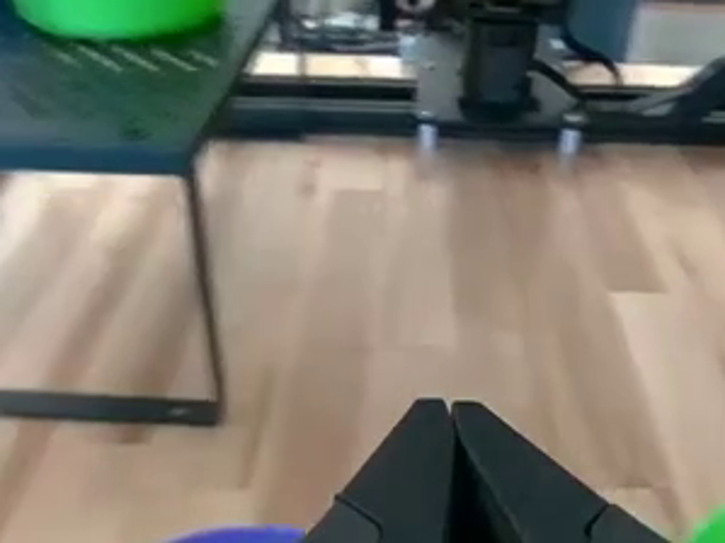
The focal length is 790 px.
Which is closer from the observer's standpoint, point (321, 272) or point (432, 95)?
point (321, 272)

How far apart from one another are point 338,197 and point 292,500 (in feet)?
0.80

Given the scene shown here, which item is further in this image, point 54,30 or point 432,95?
point 432,95

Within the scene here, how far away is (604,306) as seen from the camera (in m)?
0.41

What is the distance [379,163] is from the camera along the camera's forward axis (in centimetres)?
54.7

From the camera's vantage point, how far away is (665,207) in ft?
1.64

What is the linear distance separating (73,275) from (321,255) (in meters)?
0.14

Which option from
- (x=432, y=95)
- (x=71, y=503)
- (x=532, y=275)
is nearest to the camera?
(x=71, y=503)

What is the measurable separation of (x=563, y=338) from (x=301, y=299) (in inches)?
5.35

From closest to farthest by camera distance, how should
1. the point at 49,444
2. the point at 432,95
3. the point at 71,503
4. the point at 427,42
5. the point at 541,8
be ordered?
1. the point at 71,503
2. the point at 49,444
3. the point at 541,8
4. the point at 432,95
5. the point at 427,42

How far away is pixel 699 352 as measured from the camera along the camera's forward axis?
37.8cm

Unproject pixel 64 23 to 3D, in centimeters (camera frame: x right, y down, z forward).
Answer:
(-12.8, -10.7, 34.8)

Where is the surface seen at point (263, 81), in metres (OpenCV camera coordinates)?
(-0.075, -0.144, 0.611)

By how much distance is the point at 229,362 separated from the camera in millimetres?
373

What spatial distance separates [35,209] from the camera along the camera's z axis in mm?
491

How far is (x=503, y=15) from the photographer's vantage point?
1.796 ft

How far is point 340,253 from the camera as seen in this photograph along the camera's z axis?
1.482 feet

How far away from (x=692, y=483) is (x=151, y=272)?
29.0cm

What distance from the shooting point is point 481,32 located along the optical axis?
55.3 centimetres

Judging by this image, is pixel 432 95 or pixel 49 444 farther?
pixel 432 95

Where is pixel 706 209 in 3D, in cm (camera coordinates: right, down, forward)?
(22.0, -3.9, 49.7)

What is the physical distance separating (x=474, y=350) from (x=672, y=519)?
4.80 inches

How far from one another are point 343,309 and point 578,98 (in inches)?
11.13
